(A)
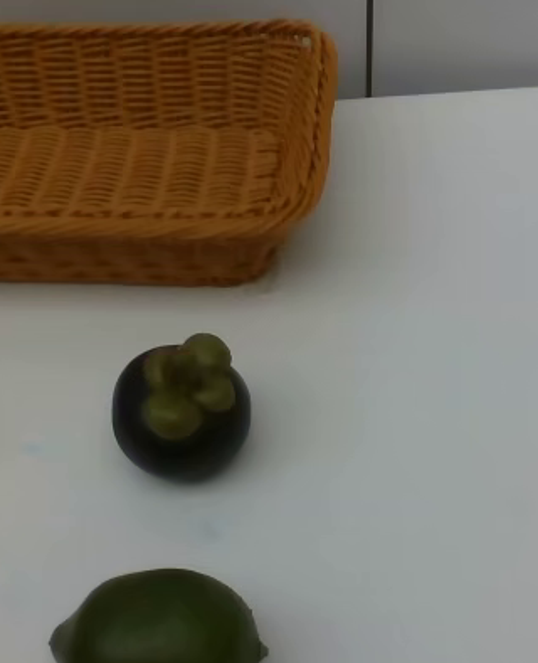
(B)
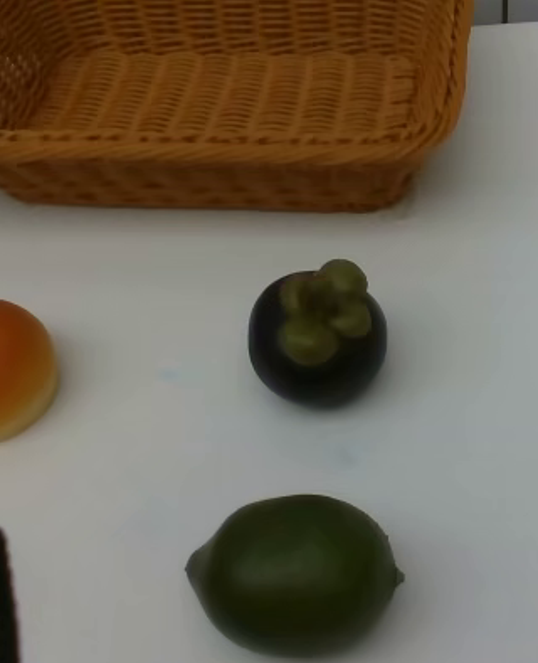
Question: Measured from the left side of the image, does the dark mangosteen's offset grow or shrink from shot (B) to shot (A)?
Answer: Shrink.

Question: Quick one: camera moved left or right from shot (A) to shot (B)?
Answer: Left.

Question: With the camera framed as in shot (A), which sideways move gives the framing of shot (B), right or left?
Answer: Left.

